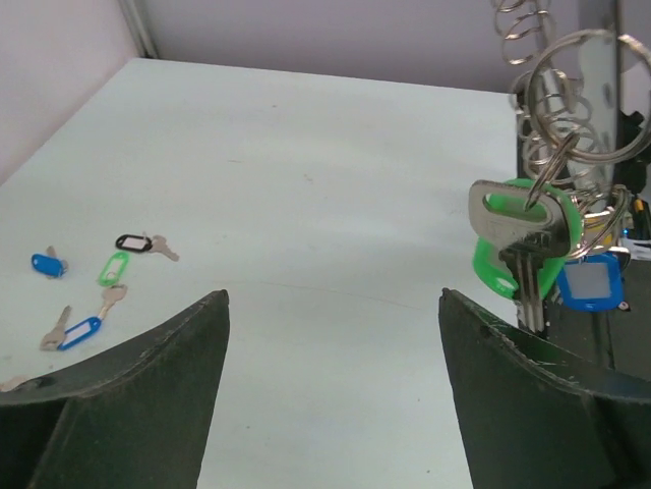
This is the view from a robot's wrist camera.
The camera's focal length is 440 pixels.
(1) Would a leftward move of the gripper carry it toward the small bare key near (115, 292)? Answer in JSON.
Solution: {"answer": true}
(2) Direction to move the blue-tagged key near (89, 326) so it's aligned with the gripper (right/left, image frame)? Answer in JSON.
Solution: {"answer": "right"}
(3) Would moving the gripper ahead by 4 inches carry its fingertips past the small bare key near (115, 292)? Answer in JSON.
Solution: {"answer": false}
